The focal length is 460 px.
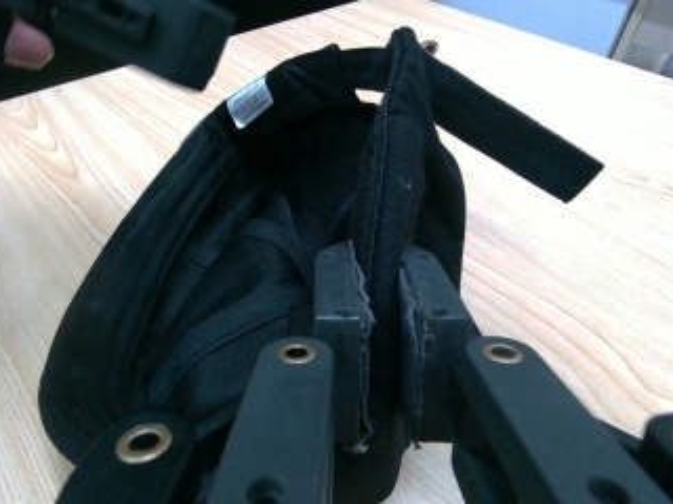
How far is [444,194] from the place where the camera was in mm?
165

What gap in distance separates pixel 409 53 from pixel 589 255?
0.528 ft

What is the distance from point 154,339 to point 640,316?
22.5 centimetres

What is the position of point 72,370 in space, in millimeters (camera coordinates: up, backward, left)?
(-42, -161, 94)

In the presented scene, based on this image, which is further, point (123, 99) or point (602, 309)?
point (123, 99)

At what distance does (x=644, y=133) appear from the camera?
348 millimetres

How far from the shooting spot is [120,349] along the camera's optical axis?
16.8 cm

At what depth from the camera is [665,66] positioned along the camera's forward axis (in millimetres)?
1308

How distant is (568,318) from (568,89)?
10.35 inches

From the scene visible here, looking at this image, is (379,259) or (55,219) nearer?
(379,259)

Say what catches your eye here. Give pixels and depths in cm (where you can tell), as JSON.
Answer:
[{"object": "white label", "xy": [251, 101]}, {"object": "adjustment strap", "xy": [505, 131], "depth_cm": 18.9}]

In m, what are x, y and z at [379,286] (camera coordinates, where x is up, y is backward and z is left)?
(-0.008, -0.102, -0.010)

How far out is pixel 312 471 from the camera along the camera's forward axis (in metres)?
0.050

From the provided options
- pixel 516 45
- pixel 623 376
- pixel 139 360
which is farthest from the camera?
pixel 516 45

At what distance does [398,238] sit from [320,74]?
0.431ft

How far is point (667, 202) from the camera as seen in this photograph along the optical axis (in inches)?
11.32

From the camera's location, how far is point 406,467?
0.171 meters

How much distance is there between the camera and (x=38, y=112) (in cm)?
35.2
